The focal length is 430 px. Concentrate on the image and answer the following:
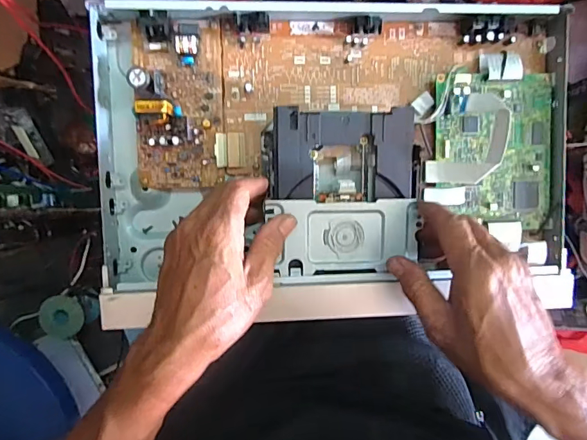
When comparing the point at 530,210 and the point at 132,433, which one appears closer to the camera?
the point at 132,433

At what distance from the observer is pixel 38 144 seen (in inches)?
24.97

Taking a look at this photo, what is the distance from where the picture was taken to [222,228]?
307mm

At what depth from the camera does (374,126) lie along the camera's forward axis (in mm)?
370

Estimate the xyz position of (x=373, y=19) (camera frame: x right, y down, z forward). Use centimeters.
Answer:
(7.1, -17.8, 38.4)

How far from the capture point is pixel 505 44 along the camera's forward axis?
0.401m

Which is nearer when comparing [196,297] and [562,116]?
[196,297]

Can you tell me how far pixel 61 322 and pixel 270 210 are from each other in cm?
42.9

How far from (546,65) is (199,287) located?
379 mm

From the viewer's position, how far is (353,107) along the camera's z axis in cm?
40.2

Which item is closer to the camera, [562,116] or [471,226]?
[471,226]

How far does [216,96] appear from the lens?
1.284 ft

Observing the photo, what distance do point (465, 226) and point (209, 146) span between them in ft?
0.749

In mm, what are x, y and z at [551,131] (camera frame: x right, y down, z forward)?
(243, -84, 403)

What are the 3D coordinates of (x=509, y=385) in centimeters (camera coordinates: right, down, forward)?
(14.7, 11.3, 29.1)

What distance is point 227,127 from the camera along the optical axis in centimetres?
39.5

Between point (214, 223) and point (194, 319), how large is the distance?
6.8 centimetres

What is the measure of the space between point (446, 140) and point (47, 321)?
566mm

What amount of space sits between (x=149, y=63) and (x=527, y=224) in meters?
0.379

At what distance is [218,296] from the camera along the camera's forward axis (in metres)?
0.302

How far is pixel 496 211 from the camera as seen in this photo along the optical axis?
0.404 metres
